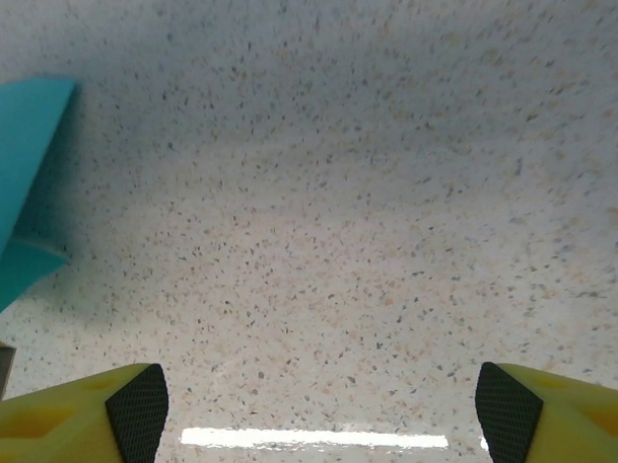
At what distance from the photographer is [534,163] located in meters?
0.183

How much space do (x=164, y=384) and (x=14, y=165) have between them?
0.222 meters

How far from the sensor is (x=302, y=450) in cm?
20.9

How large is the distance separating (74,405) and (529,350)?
0.599ft

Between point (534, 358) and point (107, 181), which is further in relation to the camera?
point (107, 181)

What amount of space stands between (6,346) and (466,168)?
0.784 ft

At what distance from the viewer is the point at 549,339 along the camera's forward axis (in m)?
0.178

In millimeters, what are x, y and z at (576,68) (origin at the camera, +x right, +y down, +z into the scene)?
(124, -75, 180)

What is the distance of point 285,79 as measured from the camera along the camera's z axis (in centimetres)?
22.1

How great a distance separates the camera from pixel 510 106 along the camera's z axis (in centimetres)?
18.7

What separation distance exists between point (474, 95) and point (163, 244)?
0.189 m

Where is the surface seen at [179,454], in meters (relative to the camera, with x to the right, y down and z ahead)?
(-0.076, 0.130, 0.230)

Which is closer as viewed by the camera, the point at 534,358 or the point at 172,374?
the point at 534,358

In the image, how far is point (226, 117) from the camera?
231 millimetres

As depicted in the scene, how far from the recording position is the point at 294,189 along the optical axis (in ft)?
0.711

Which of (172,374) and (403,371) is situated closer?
(403,371)

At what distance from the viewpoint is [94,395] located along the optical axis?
7.3 cm
